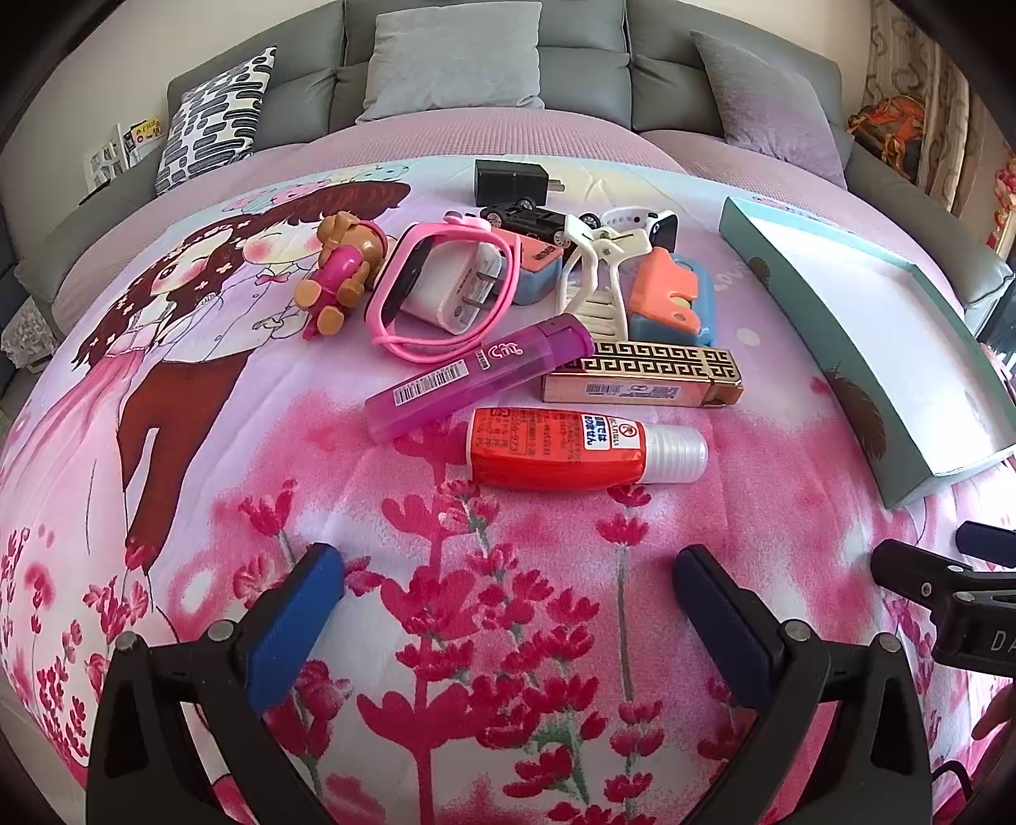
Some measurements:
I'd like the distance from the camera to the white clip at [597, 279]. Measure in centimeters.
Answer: Close to 14.3 cm.
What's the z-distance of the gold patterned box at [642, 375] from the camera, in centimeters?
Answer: 13.3 cm or so.
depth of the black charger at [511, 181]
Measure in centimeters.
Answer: 23.0 cm or so.
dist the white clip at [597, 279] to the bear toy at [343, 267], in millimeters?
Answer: ~109 mm
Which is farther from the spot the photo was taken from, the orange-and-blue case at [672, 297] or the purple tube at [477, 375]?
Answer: The orange-and-blue case is further.
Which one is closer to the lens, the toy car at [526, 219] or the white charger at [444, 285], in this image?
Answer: the white charger
